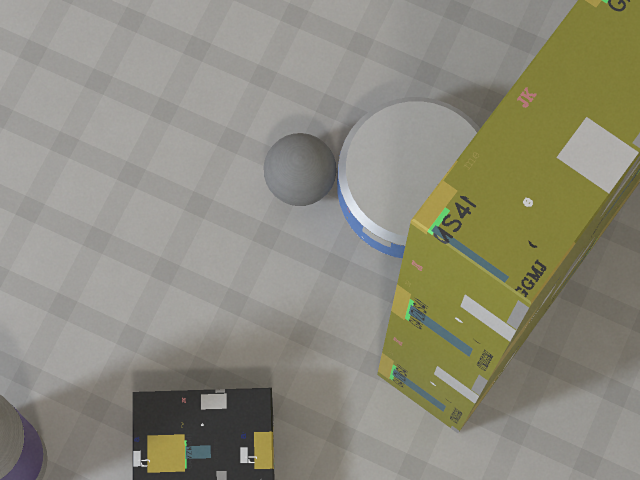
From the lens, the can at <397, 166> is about 87.7 cm away.
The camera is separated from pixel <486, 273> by 59.4 cm.
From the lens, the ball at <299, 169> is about 87.2 cm away.
